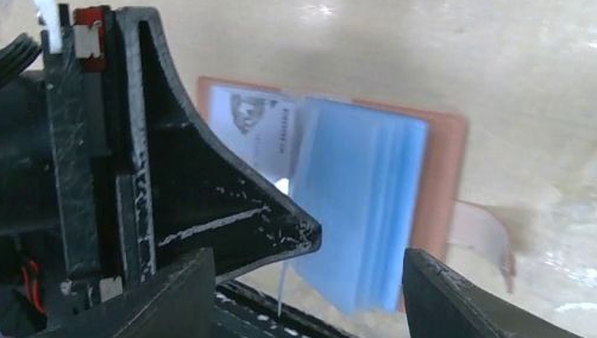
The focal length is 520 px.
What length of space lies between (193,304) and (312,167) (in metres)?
0.164

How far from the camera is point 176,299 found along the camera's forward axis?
0.346ft

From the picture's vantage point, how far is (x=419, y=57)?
9.68 inches

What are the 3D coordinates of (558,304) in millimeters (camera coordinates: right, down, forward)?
(118, 61, 229)

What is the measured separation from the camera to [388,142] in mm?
249

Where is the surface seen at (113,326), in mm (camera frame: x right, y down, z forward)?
(-30, 26, 86)

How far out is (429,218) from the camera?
0.838 feet

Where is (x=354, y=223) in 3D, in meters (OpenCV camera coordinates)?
(0.030, 0.028, 0.269)

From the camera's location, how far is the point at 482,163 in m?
0.238

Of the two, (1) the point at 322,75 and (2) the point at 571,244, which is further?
(1) the point at 322,75

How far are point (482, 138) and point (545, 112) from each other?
1.15 inches

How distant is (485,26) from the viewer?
0.749ft

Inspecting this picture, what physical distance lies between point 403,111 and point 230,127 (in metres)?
0.102

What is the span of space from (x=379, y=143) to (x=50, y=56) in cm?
15.3

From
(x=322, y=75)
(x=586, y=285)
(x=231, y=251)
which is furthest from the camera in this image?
(x=322, y=75)

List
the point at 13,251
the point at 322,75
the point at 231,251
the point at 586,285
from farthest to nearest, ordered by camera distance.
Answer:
the point at 13,251
the point at 322,75
the point at 586,285
the point at 231,251

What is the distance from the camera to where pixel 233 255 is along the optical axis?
0.202 meters

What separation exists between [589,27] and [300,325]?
0.215 meters

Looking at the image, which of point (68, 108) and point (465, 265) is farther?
point (465, 265)

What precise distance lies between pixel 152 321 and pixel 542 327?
68 mm

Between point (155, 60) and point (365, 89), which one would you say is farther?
point (365, 89)

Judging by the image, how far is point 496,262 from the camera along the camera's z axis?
0.791ft

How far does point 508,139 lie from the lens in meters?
0.231
